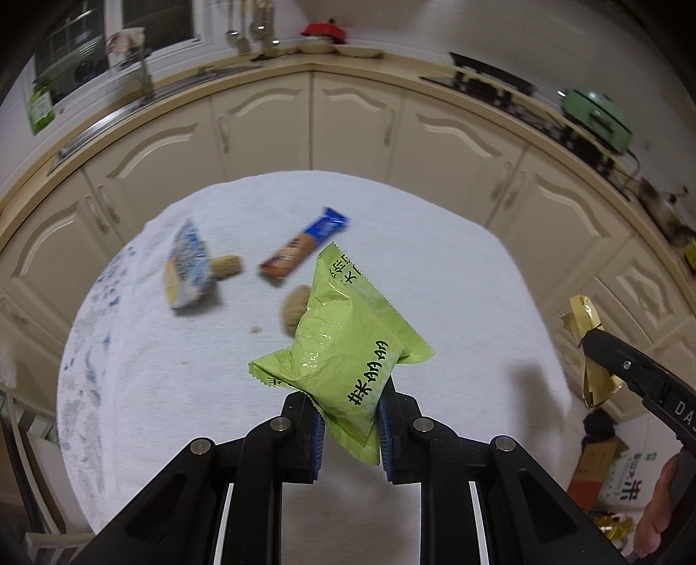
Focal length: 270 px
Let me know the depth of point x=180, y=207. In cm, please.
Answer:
Approximately 31.1 centimetres.
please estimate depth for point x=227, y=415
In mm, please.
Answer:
Depth: 191 millimetres.
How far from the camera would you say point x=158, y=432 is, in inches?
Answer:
6.8 inches or so.
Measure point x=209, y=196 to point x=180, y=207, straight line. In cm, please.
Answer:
Looks like 4.6 centimetres.
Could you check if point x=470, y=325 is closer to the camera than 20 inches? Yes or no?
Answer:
Yes
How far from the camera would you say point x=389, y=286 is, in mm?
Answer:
Point x=389, y=286 sits about 268 millimetres away.
